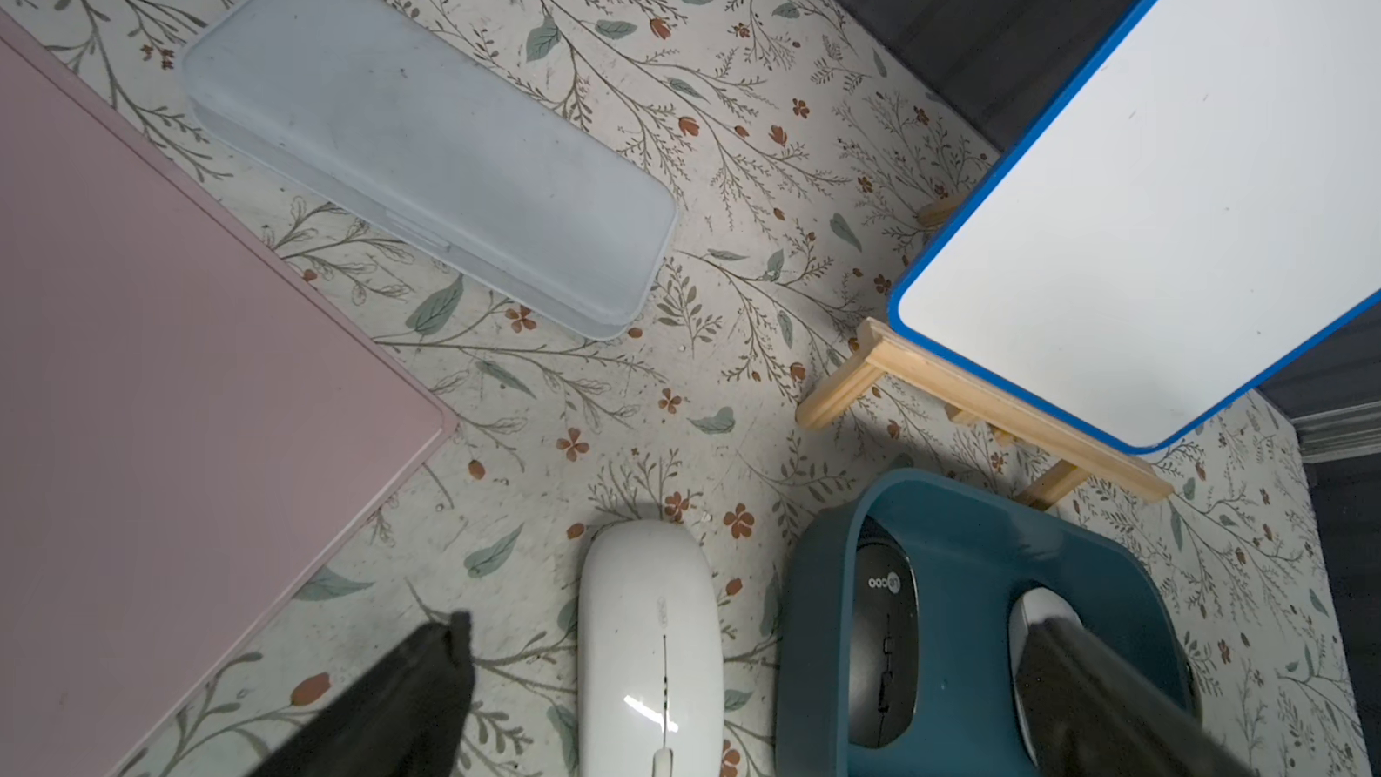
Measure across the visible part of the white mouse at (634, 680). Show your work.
Real size ≈ 5.8 cm
Opposite edges: (578, 681), (723, 679)
Apparent size = √((723 - 578)² + (681 - 679)²) = 145 px
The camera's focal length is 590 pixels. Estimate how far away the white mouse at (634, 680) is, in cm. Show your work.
Distance from the camera = focal length × real size / apparent size = 590 × 5.8 / 145 = 23.6 cm
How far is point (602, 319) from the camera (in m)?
0.278
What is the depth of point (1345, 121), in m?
0.233
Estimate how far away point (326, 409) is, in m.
0.230
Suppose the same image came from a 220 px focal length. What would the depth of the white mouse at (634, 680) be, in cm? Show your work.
Distance from the camera = focal length × real size / apparent size = 220 × 5.8 / 145 = 8.8 cm
